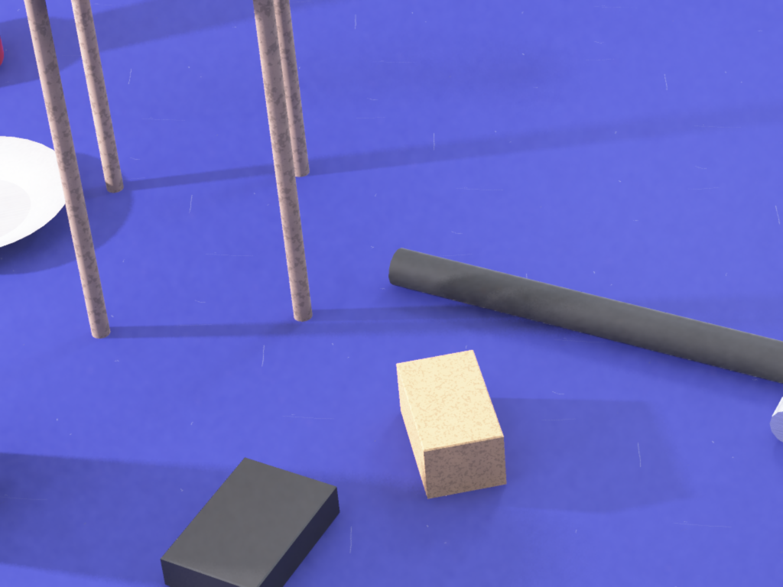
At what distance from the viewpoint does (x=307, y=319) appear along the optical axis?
1.447m

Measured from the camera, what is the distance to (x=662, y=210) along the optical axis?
4.961 ft

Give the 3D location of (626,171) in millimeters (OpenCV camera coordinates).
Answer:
(162, -84, 1550)

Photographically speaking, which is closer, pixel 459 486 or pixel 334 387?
pixel 459 486

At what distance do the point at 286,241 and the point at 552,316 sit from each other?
0.173 m

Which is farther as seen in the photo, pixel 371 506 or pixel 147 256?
pixel 147 256

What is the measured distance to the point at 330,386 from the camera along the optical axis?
4.576ft

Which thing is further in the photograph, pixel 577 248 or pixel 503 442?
pixel 577 248

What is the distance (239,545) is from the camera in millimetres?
1259

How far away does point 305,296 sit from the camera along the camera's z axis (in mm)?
1436

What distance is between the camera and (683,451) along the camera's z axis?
4.345 ft

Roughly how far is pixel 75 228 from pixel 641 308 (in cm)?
35.4

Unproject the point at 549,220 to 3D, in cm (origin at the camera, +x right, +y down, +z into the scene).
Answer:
(10.6, -4.9, 151.3)

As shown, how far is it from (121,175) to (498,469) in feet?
1.351

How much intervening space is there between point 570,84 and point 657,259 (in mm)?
219

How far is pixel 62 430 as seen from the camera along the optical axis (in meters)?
1.381

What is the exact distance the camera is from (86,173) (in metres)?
1.597
